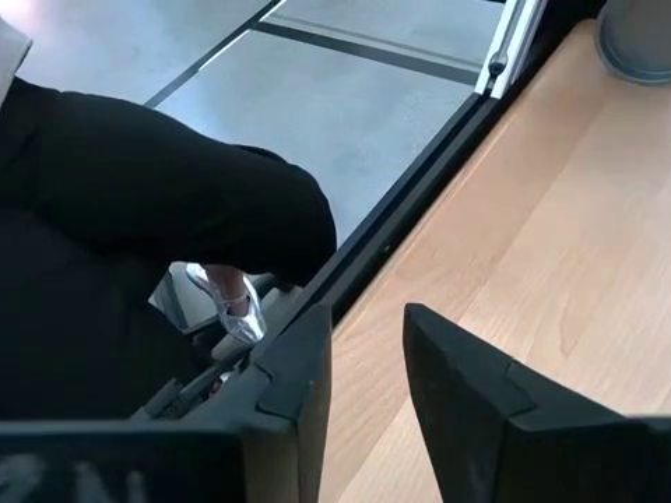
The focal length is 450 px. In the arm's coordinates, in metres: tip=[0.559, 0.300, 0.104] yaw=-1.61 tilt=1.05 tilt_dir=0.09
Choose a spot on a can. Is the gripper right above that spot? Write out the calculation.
Can: pixel (660, 37)
Where the gripper would land: (410, 443)
Offset right in the image ≈ 0.178 m
Offset up in the image ≈ 0.219 m
Image right, in the arm's axes = (cos(yaw), sin(yaw)) = (cos(-1.61), sin(-1.61)) = (-0.039, -0.999)
Image up, in the arm's axes = (-sin(yaw), cos(yaw)) = (0.999, -0.039)
Move = offset right × image right + offset up × image up = 0.178 × (-0.039, -0.999) + 0.219 × (0.999, -0.039) = (0.212, -0.186) m
New position = tip + move = (0.559, 0.300) + (0.212, -0.186) = (0.771, 0.114) m
Distance to move = √(0.212² + (-0.186)²) = 0.282 m
Lined up (within 0.02 m)? 0.282 ≥ 0.02, so no
